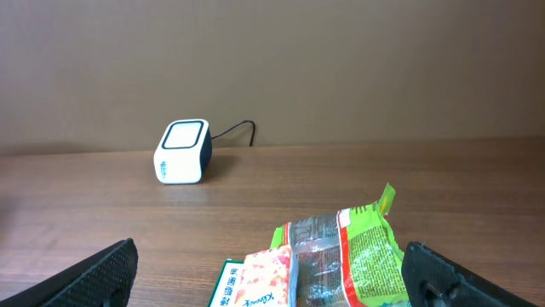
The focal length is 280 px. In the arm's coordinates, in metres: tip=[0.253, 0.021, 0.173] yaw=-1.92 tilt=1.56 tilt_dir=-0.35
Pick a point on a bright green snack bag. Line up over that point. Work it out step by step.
Bright green snack bag: at (349, 252)
Going straight down, the gripper lands: below the image
Offset right in the image ≈ 0.064 m
Offset up in the image ≈ 0.123 m
Image right, in the arm's axes = (cos(yaw), sin(yaw)) = (cos(-1.92), sin(-1.92)) = (-0.342, -0.940)
Image up, in the arm's axes = (-sin(yaw), cos(yaw)) = (0.940, -0.342)
Move = offset right * image right + offset up * image up = 0.064 * (-0.342, -0.940) + 0.123 * (0.940, -0.342) = (0.094, -0.102) m
Goal = tip + move = (0.253, 0.021) + (0.094, -0.102) = (0.347, -0.081) m
Distance to move = sqrt(0.094^2 + (-0.102)^2) = 0.139 m
Already lined up (within 0.02 m)? 0.139 >= 0.02, so no
